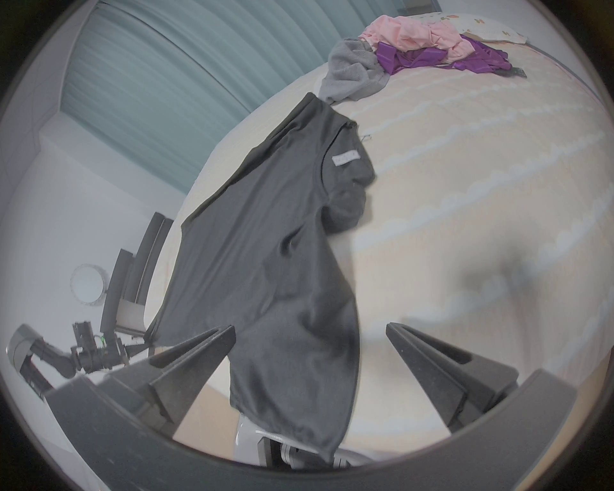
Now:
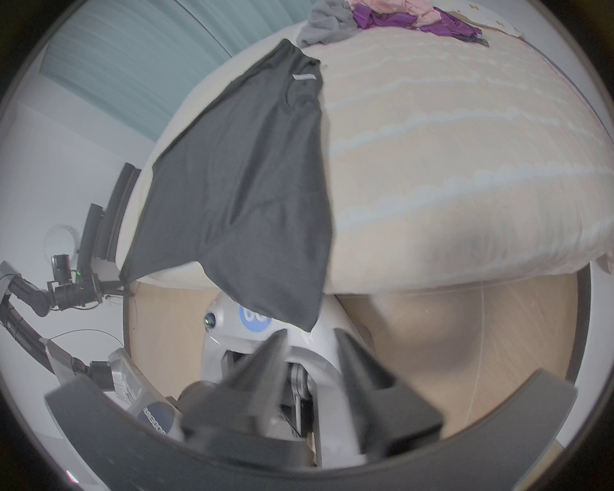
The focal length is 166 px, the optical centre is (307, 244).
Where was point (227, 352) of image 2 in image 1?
[264, 438]
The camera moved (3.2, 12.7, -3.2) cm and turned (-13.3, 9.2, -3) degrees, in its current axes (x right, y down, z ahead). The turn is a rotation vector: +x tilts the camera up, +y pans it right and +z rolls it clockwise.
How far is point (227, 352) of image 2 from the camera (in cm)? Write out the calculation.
In image 1: (264, 438)
Lens distortion: too large to triangulate
Estimated depth ≈ 35.2 cm
